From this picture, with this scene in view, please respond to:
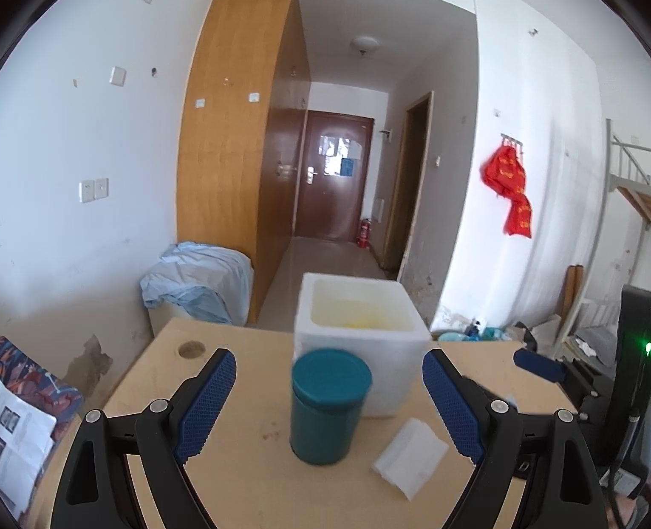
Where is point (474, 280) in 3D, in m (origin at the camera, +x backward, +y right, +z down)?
(-1.618, 1.041, 0.098)

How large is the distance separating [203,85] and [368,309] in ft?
5.534

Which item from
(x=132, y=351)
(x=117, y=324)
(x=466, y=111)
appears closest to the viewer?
(x=117, y=324)

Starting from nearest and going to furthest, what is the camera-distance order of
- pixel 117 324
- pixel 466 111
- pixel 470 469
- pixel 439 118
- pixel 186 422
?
1. pixel 186 422
2. pixel 470 469
3. pixel 117 324
4. pixel 466 111
5. pixel 439 118

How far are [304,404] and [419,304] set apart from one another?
193.0 cm

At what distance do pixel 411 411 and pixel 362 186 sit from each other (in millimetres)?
3849

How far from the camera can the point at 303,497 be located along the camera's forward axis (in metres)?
0.219

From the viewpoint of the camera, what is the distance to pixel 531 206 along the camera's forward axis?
56.09 inches

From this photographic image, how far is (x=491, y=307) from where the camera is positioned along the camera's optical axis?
1.700 m

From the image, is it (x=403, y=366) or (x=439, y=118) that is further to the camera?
(x=439, y=118)

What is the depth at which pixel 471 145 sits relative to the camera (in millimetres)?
1338

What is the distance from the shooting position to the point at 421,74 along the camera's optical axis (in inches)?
82.47

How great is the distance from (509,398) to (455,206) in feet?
4.718

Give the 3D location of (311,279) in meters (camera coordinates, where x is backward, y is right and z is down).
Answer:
(-0.439, -0.024, 0.025)

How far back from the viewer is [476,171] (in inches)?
53.64

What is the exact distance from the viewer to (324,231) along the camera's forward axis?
162.54 inches

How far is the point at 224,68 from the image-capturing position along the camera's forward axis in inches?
47.68

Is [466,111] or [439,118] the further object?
[439,118]

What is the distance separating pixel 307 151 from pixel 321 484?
4017 millimetres

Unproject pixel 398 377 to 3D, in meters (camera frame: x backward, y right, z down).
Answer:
(-0.323, 0.099, 0.153)

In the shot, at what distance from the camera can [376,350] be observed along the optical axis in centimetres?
30.3

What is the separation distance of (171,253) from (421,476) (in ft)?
5.514

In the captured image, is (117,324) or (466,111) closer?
(117,324)
